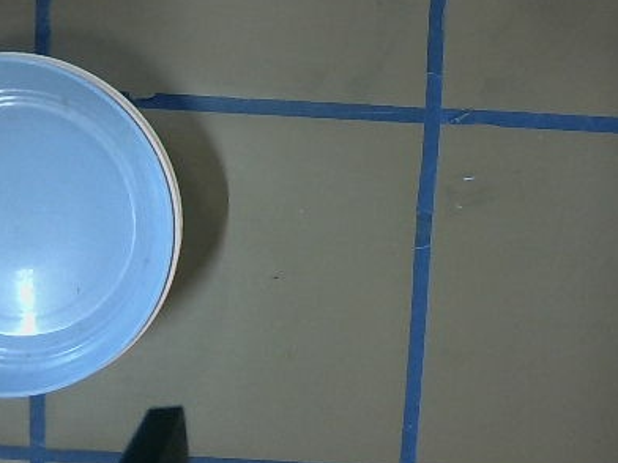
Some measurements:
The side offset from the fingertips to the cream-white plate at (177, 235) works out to 11.8 cm left.
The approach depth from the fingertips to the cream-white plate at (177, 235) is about 28.0 cm.
